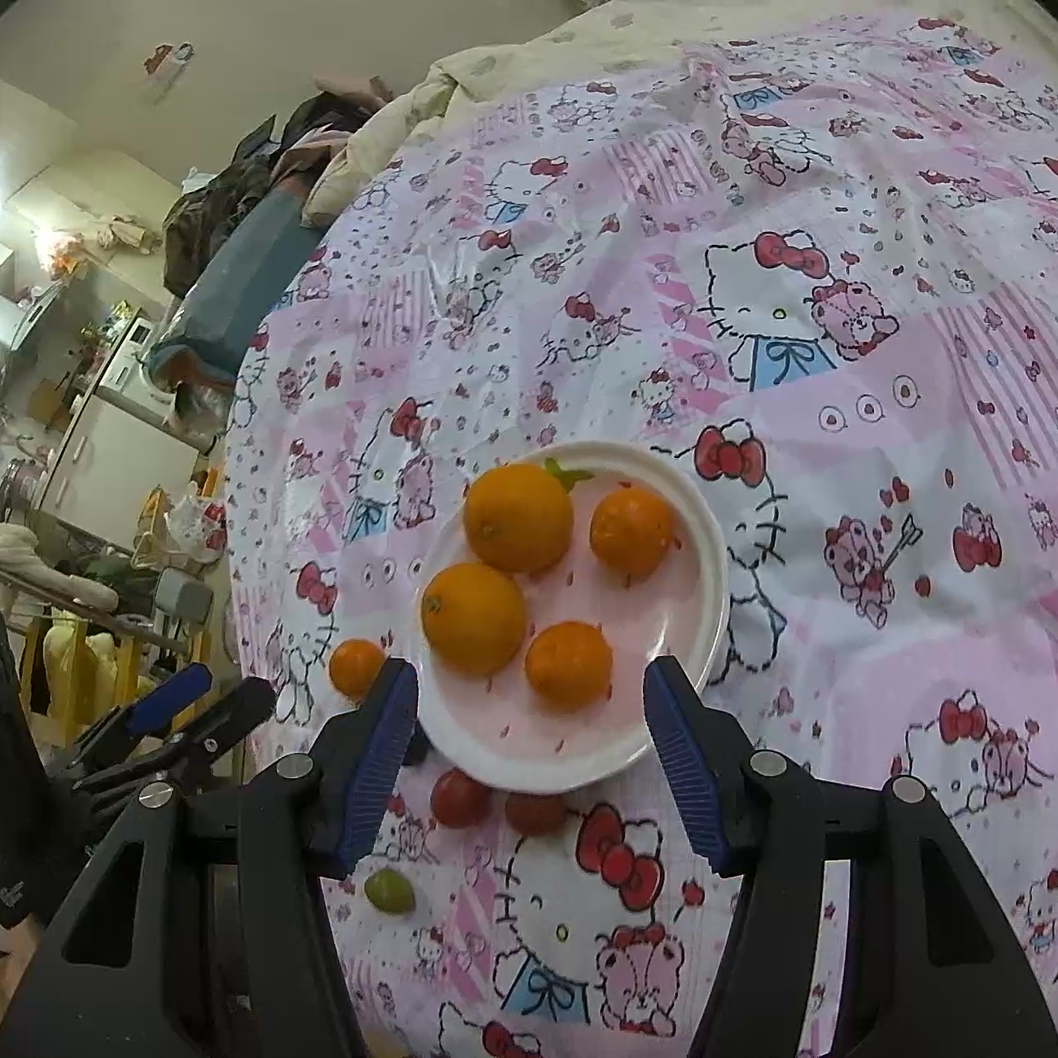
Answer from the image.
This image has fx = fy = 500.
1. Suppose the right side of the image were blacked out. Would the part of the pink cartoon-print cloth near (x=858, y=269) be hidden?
yes
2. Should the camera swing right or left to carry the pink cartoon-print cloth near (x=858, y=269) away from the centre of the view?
left
